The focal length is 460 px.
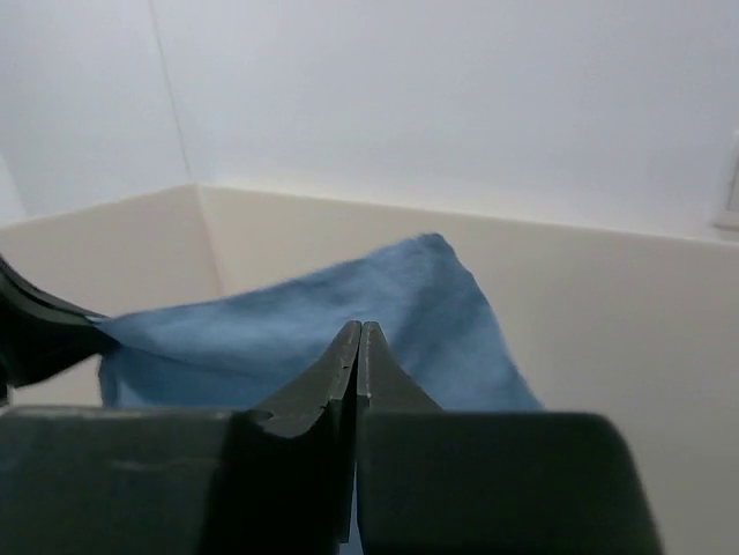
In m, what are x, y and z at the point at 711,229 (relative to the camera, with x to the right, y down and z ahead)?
(0.315, -0.042, 0.426)

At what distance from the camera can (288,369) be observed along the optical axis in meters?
0.28

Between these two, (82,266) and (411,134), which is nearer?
(411,134)

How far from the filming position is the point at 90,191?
107.0 cm

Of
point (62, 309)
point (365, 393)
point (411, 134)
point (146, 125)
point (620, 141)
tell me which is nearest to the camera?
point (365, 393)

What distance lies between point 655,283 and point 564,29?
26.0cm

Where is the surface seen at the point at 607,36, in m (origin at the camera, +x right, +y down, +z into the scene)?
(0.209, -0.218, 0.411)

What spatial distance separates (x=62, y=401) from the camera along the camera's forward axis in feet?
2.48

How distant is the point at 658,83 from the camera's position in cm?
40.5

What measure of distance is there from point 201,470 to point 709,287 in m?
0.49

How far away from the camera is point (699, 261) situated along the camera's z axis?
412 millimetres

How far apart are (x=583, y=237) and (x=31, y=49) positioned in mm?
1180

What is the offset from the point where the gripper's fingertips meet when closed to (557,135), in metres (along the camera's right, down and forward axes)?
(0.190, -0.162, 0.319)

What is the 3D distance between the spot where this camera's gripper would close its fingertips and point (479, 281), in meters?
0.42

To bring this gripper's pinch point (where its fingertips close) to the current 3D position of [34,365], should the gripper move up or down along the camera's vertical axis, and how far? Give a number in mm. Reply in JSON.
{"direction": "down", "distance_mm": 52}

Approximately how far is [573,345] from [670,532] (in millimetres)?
252

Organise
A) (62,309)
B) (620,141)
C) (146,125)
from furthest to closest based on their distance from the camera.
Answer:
(146,125) > (620,141) > (62,309)

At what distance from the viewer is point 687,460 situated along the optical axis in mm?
479

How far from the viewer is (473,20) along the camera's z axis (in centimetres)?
47.2

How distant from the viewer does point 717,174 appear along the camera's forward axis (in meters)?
0.41

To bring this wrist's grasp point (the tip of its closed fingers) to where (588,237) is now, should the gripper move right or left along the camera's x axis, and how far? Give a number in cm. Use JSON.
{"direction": "right", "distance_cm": 21.9}

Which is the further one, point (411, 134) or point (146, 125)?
point (146, 125)

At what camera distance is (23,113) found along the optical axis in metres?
1.10

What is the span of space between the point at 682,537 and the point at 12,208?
5.032ft

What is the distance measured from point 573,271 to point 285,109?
0.46 m

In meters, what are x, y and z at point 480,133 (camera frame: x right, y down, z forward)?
(0.115, -0.159, 0.513)
